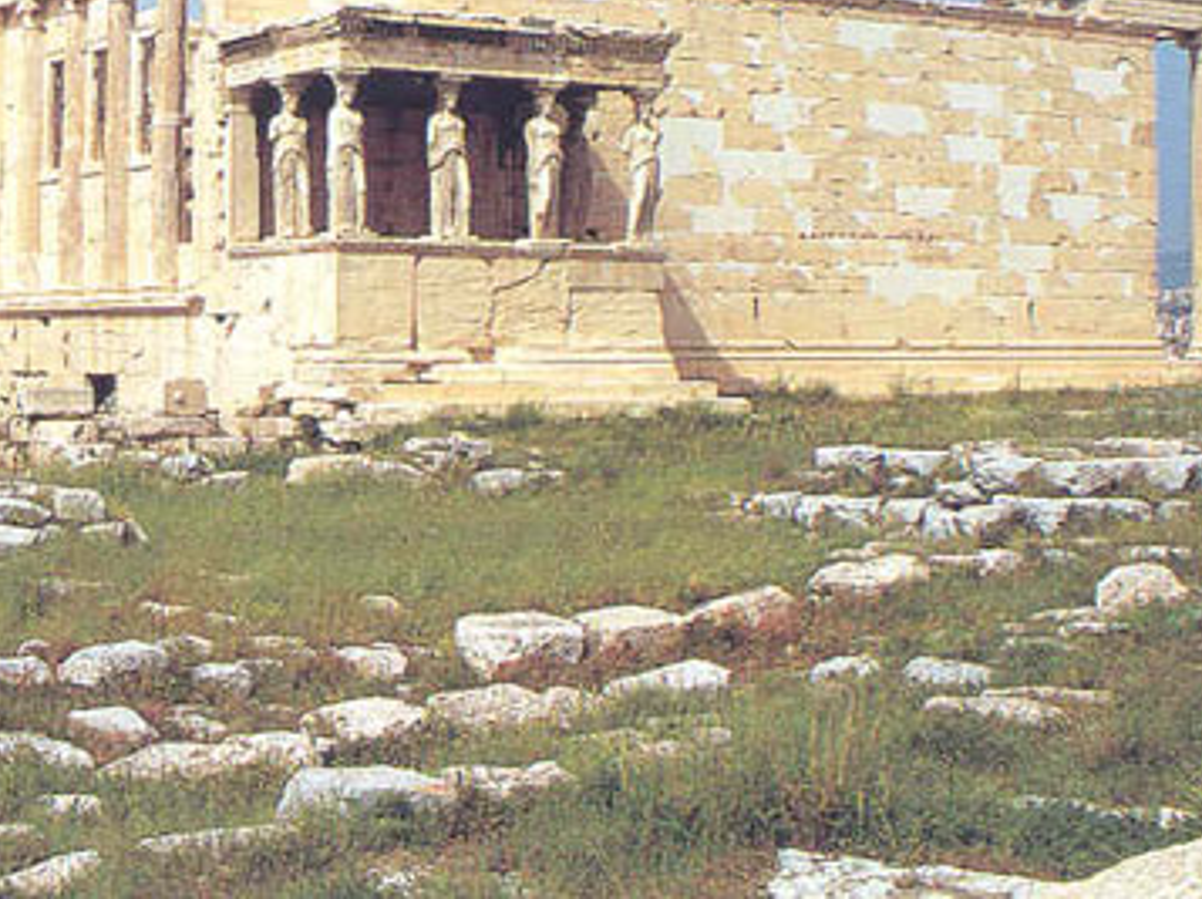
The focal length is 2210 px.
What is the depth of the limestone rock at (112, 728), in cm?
879.3
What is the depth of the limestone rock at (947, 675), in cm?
915.6
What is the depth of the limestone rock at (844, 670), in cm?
939.1
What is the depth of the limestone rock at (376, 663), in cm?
1000.4
